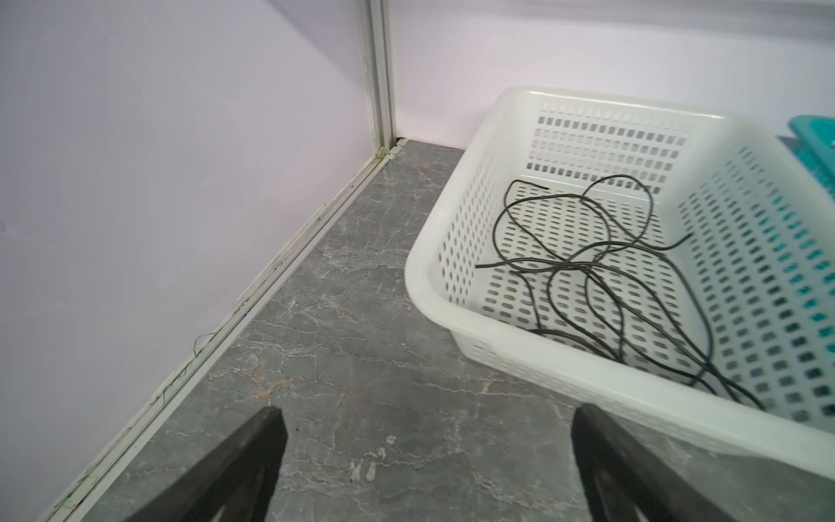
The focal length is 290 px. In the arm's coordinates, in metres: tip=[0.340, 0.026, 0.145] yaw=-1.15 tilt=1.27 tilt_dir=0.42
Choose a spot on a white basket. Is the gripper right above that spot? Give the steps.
White basket: pixel (732, 189)
Where the gripper would land: (419, 505)
Gap right in the picture ≈ 0.301 m
Gap up in the picture ≈ 0.210 m
Picture right, in the arm's axes = (cos(yaw), sin(yaw)) = (cos(-1.15), sin(-1.15)) = (0.408, -0.913)
Picture up, in the arm's axes = (-sin(yaw), cos(yaw)) = (0.913, 0.408)
Move = gap right * picture right + gap up * picture up = 0.301 * (0.408, -0.913) + 0.210 * (0.913, 0.408) = (0.315, -0.189) m
Target = tip + move = (0.340, 0.026) + (0.315, -0.189) = (0.655, -0.163) m
Distance to move = sqrt(0.315^2 + (-0.189)^2) = 0.367 m
Lined up (within 0.02 m)? 0.367 >= 0.02, so no
